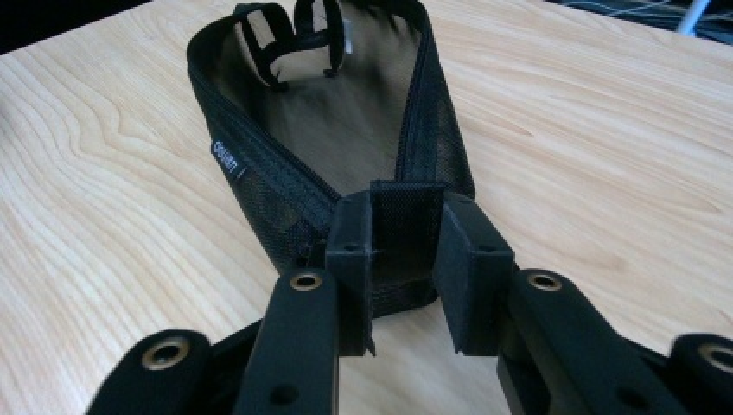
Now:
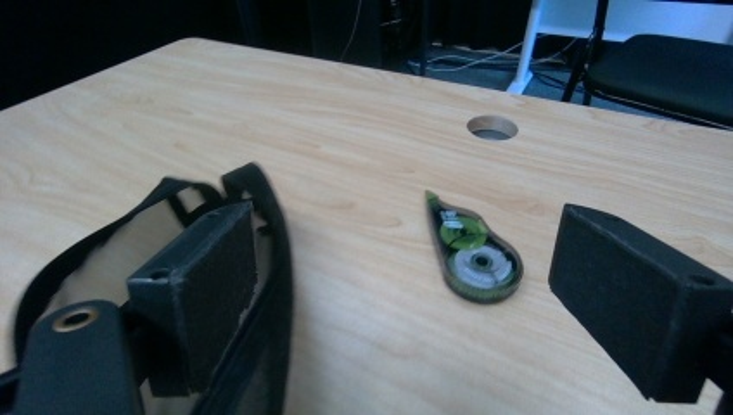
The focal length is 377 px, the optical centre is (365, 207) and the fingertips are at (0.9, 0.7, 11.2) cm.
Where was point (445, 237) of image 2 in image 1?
out of view
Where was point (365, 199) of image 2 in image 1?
[643, 255]
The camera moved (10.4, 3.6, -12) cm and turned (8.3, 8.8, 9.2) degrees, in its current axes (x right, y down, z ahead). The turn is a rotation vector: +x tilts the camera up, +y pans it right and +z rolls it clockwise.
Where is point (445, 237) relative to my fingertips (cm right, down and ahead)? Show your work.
Same point in image 1: out of view, so can't triangulate
Depth ≈ 25.3 cm
Right of the camera = (x - centre x) · depth / focal length = (445 - 365) · 25.3 / 377 = 5.4 cm
Down from the camera = (y - centre y) · depth / focal length = (237 - 207) · 25.3 / 377 = 2.0 cm
From the fingertips = (right, down, depth) - fingertips = (5.4, 2.0, 25.3) - (0.9, 0.7, 11.2) = (4.5, 1.3, 14.1) cm
Between the fingers? no
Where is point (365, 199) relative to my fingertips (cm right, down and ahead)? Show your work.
Same point in image 1: (643, 255)
Lens distortion: small
Corrected for the turn = (643, 255) rotated by (-8.3, -8.8, -9.2) degrees = (574, 267)
Parallax in x = 574 - 365 = 209 px
Pixels from centre = 574 - 365 = 209 px
Depth = (focal length · move right - pixels from centre · move ahead) / parallax = (377 · 10.4 - 209 · (-12)) / 209 = (3920.8 - (-2508)) / 209 = 6428.8 / 209 = 30.8 cm
Right of the camera = (x - centre x) · depth / focal length = (365 - 365) · 30.8 / 377 = 0.0 cm
Down from the camera = (y - centre y) · depth / focal length = (199 - 207) · 30.8 / 377 = -0.7 cm
From the fingertips = (right, down, depth) - fingertips = (0.0, -0.7, 30.8) - (0.9, 0.7, 11.2) = (-0.9, -1.4, 19.6) cm
Between the fingers? no
